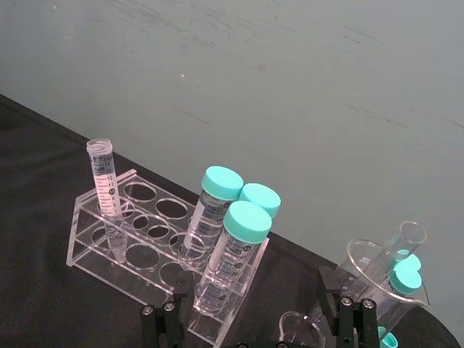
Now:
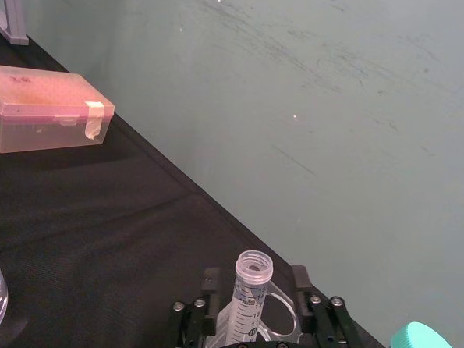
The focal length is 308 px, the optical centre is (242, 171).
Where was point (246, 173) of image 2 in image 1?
[153, 136]
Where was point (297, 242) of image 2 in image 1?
hidden
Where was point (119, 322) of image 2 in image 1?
[32, 235]
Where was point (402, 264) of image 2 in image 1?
[294, 182]
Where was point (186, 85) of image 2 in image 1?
[76, 63]
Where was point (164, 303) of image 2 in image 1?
[70, 221]
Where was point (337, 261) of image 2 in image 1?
hidden
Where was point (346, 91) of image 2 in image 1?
[219, 45]
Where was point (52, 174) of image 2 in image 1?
out of view
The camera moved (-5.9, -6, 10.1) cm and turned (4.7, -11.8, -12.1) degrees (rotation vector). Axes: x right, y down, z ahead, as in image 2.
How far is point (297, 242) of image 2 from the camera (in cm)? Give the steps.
Match in image 1: hidden, so can't triangulate
Depth by eye ~ 74.4 cm
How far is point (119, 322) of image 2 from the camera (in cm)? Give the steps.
Match in image 1: (32, 235)
Lens distortion: small
With the camera's turn undone = (32, 235) rotated by (-4.7, 11.8, 12.1) degrees = (102, 218)
Disparity in y = 218 - 322 = -104 px
Pixels from centre = 218 - 171 = 47 px
Depth = (focal length * move down - pixels from centre * move ahead) / disparity = (308 * (-6) - 47 * 10.1) / (-104) = (-1848 - 474.7) / (-104) = -2322.7 / (-104) = 22.3 cm
